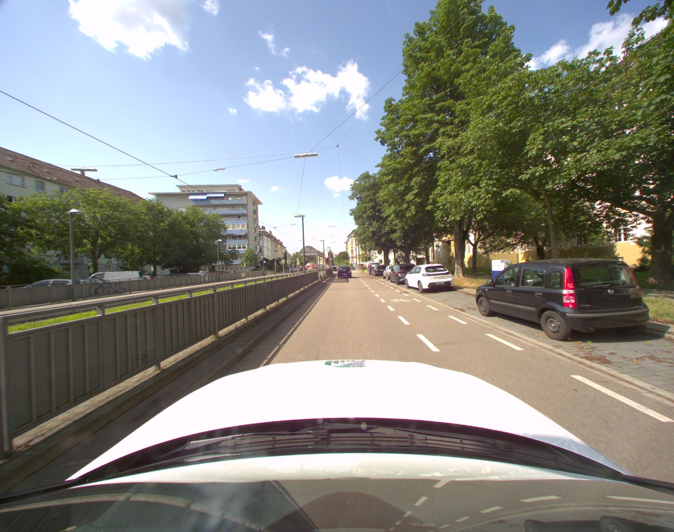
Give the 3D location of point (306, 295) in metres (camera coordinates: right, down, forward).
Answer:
(-1.75, 1.50, 12.51)

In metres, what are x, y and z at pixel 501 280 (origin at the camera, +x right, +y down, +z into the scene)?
(4.19, 0.43, 6.62)

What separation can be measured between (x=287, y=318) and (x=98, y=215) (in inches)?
1095

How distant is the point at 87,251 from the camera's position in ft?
86.8

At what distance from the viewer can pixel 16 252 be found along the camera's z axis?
1857 centimetres

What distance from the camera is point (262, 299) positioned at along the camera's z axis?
721cm

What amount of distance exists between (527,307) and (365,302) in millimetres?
5986

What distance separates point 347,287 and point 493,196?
35.2ft

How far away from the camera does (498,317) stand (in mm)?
6796

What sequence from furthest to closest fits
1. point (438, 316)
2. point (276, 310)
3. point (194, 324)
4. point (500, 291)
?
1. point (276, 310)
2. point (438, 316)
3. point (500, 291)
4. point (194, 324)

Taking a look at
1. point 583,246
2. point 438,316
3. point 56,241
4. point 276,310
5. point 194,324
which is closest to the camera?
point 194,324

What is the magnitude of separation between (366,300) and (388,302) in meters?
1.10

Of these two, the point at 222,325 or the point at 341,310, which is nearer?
the point at 222,325

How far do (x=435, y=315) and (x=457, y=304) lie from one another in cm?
218

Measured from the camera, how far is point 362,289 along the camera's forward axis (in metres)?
16.2

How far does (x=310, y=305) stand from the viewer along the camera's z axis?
9.91 m

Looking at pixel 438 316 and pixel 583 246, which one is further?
pixel 583 246

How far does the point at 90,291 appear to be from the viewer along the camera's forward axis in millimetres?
13668

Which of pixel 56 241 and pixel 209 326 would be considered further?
pixel 56 241

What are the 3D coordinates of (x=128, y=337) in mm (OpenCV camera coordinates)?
(-2351, 791, 2775)

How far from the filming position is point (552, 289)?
4880 millimetres

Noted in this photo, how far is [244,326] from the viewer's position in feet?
18.3

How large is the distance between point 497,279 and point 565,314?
6.50 feet
